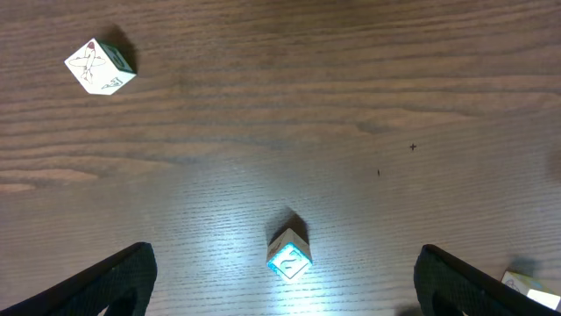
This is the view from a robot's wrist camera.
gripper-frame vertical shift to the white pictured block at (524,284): 0.144 m down
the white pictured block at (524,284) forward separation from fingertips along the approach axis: 0.109 m
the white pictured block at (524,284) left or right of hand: right
